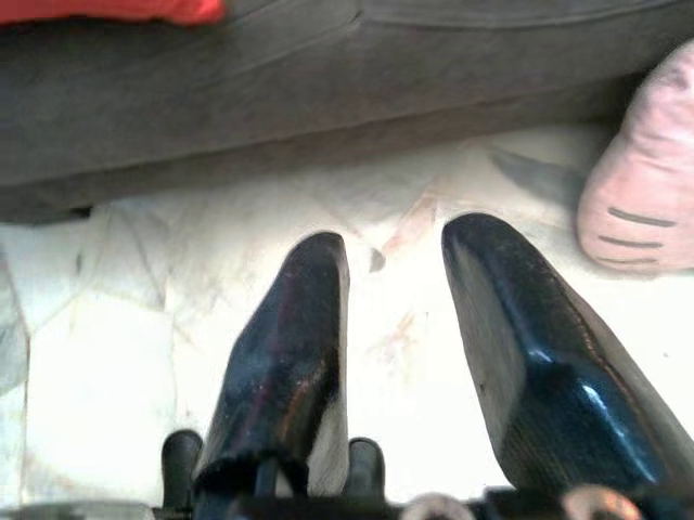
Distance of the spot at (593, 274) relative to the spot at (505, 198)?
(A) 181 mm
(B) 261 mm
(A)
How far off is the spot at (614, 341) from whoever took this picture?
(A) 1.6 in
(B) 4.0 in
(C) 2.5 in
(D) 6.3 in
(C)
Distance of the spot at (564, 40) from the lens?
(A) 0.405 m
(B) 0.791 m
(A)
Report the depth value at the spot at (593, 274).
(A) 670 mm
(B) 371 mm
(A)
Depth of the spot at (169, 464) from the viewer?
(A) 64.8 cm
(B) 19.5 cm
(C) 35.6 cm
(A)
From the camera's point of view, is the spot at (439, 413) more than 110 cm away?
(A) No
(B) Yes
(A)
